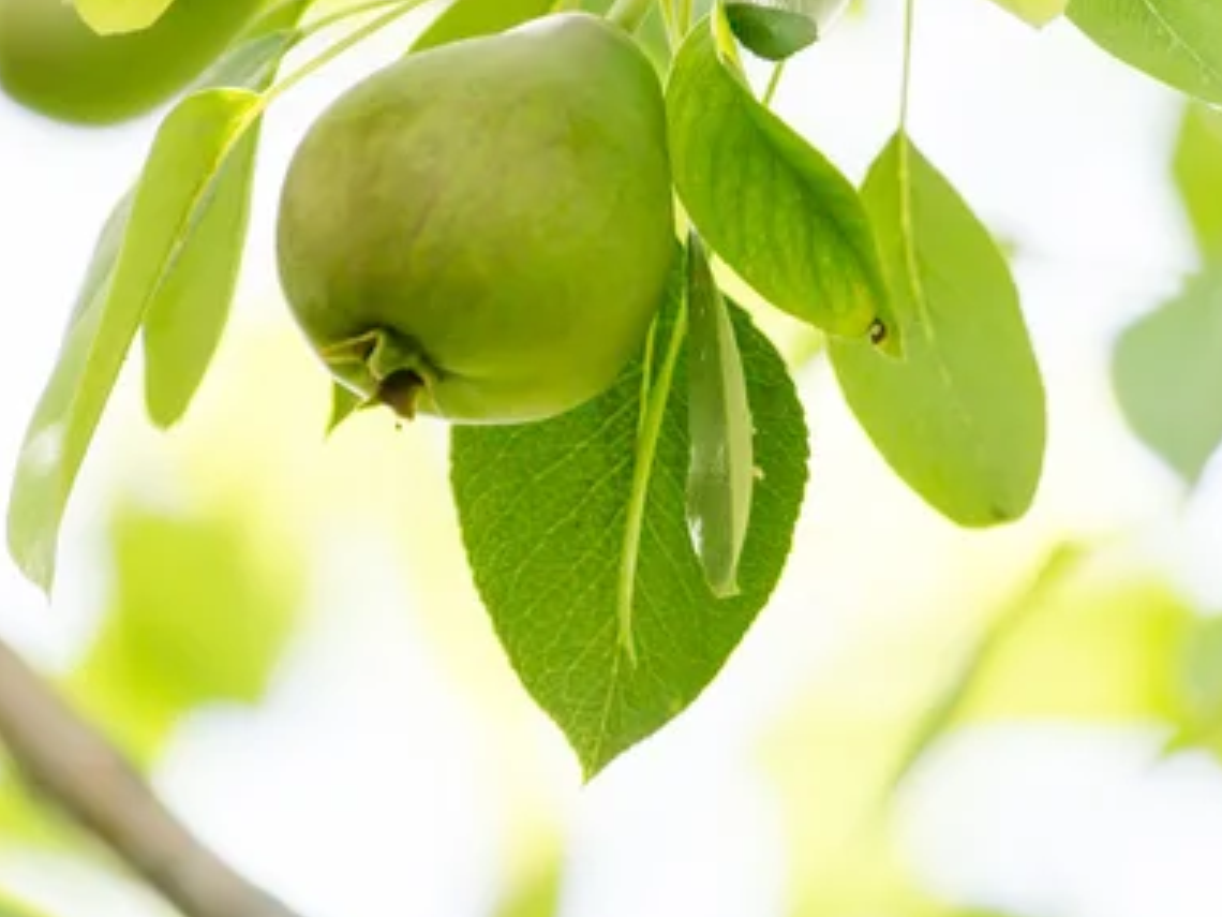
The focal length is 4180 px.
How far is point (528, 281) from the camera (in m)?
0.49
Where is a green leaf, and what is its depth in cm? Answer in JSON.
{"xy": [120, 310], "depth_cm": 48.6}
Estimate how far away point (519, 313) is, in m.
0.49
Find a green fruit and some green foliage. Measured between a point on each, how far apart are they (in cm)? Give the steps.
Green fruit: pixel (483, 223), depth ≈ 48.8 cm
Green foliage: pixel (583, 548), depth ≈ 54.7 cm
Offset in the image plane ≈ 4.5 cm
Depth offset = 54.7 − 48.8 = 5.9 cm
Straight-line distance = √(offset in the image plane² + depth offset²) = √(4.5² + 5.9²) = 7.4 cm
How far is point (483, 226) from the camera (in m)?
0.49
